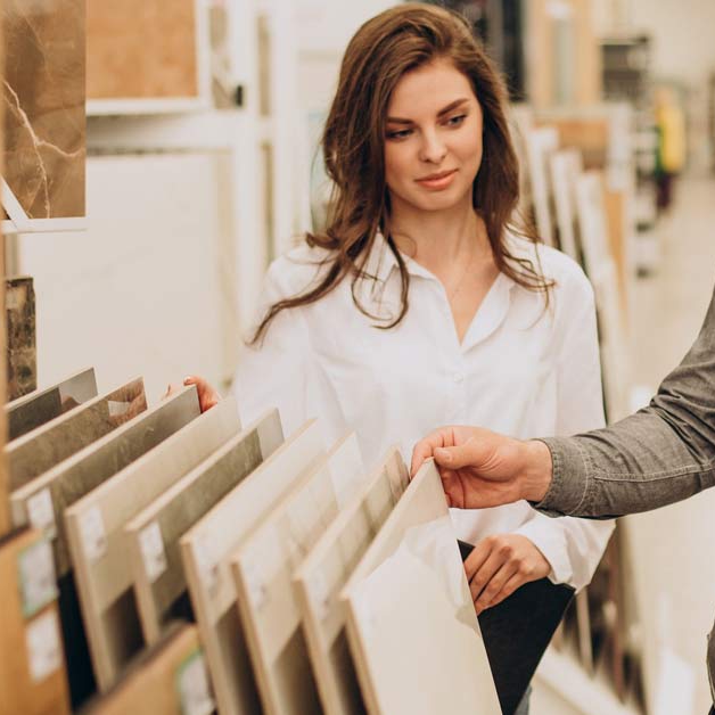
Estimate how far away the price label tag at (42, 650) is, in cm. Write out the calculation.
Opposite edges: (41, 615), (46, 678)
Actual size ≈ 4.5 cm
Apparent size = √((46 - 41)² + (678 - 615)²) = 63 px
Focal length ≈ 1200 px
Depth = focal length · actual size / apparent size = 1200 · 4.5 / 63 = 85.7 cm
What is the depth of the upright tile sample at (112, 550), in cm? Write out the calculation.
Opposite edges: (234, 404), (99, 689)
Actual size ≈ 24.9 cm
Apparent size = √((234 - 99)² + (689 - 404)²) = 315 px
Depth = focal length · actual size / apparent size = 1200 · 24.9 / 315 = 94.9 cm
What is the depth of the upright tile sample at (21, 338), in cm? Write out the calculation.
Opposite edges: (19, 276), (22, 396)
Actual size ≈ 15.4 cm
Apparent size = √((22 - 19)² + (396 - 276)²) = 120 px
Depth = focal length · actual size / apparent size = 1200 · 15.4 / 120 = 154.0 cm
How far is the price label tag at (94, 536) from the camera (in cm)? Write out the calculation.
Opposite edges: (93, 506), (91, 559)
Actual size ≈ 4.1 cm
Apparent size = √((93 - 91)² + (559 - 506)²) = 53 px
Depth = focal length · actual size / apparent size = 1200 · 4.1 / 53 = 92.8 cm
